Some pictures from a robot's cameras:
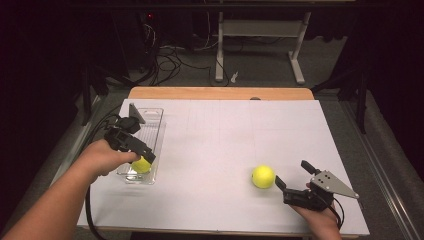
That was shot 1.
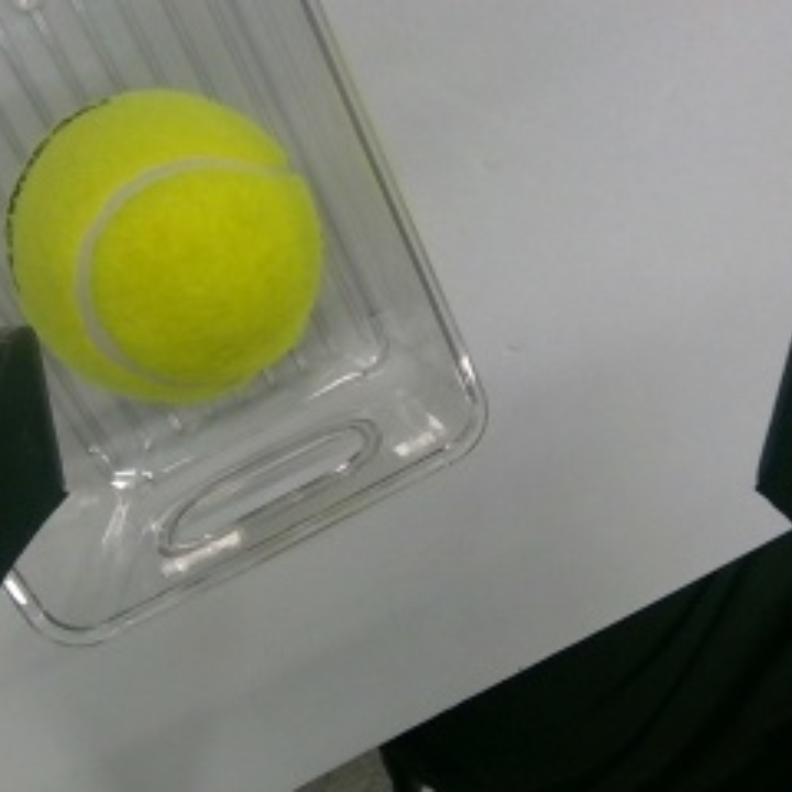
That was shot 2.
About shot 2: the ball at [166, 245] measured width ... 59mm.
